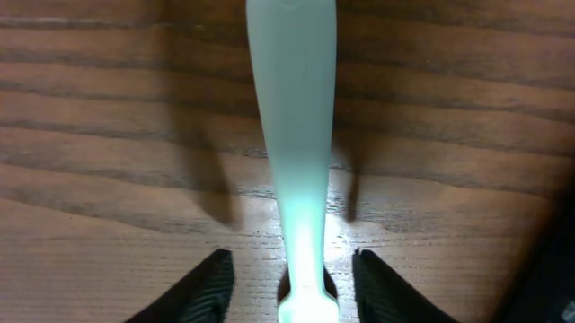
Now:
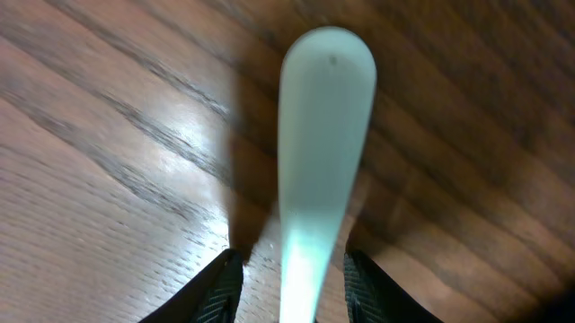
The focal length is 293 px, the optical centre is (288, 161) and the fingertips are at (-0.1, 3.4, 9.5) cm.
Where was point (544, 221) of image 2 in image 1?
[518, 80]
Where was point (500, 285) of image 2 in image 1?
[518, 163]
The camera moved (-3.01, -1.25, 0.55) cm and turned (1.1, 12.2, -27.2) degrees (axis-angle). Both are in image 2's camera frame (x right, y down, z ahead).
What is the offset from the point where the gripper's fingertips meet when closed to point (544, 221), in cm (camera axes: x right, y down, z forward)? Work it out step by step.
Same point in image 1: (518, 80)
Lens distortion: small
Without the rotation = (518, 80) rotated by (-1.1, -12.2, 27.2) degrees = (440, 181)
Shift in x = 440 - 544 = -104 px
Pixels from centre = 440 - 288 = 152 px
Depth = (focal length · move right - pixels from centre · move ahead) / shift = (293 · (-3.01) - 152 · 0.55) / (-104) = (-881.93 - 83.6) / (-104) = -965.53 / (-104) = 9.3 cm
Right of the camera = (x - centre x) · depth / focal length = (544 - 288) · 9.3 / 293 = 8.1 cm
Down from the camera = (y - centre y) · depth / focal length = (221 - 161) · 9.3 / 293 = 1.9 cm
Offset = (right, down, depth) - fingertips = (8.1, 1.9, 9.3) - (-0.1, 3.4, 9.5) = (8.2, -1.5, -0.2) cm
Between the fingers? no
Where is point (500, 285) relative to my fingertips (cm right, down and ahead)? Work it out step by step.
Same point in image 1: (518, 163)
Lens distortion: small
Without the rotation = (518, 163) rotated by (-1.1, -12.2, 27.2) degrees = (410, 247)
Shift in x = 410 - 500 = -90 px
Pixels from centre = 410 - 288 = 122 px
Depth = (focal length · move right - pixels from centre · move ahead) / shift = (293 · (-3.01) - 122 · 0.55) / (-90) = (-881.93 - 67.1) / (-90) = -949.03 / (-90) = 10.5 cm
Right of the camera = (x - centre x) · depth / focal length = (500 - 288) · 10.5 / 293 = 7.6 cm
Down from the camera = (y - centre y) · depth / focal length = (285 - 161) · 10.5 / 293 = 4.4 cm
Offset = (right, down, depth) - fingertips = (7.6, 4.4, 10.5) - (-0.1, 3.4, 9.5) = (7.7, 1.0, 1.0) cm
Between the fingers? no
